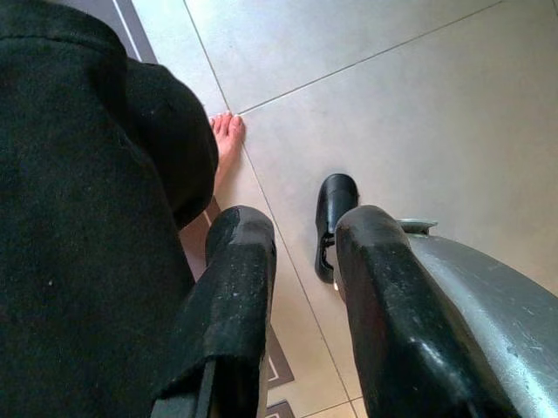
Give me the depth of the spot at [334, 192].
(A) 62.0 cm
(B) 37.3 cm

(A)

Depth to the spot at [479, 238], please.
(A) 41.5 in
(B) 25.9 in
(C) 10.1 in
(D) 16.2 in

(B)

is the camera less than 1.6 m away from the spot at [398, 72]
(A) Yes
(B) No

(A)

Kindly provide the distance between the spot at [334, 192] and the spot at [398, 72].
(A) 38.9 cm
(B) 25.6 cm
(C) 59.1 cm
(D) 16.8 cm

(B)

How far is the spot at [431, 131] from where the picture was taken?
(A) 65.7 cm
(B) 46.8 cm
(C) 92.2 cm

(A)

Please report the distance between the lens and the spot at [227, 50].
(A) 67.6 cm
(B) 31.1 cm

(A)

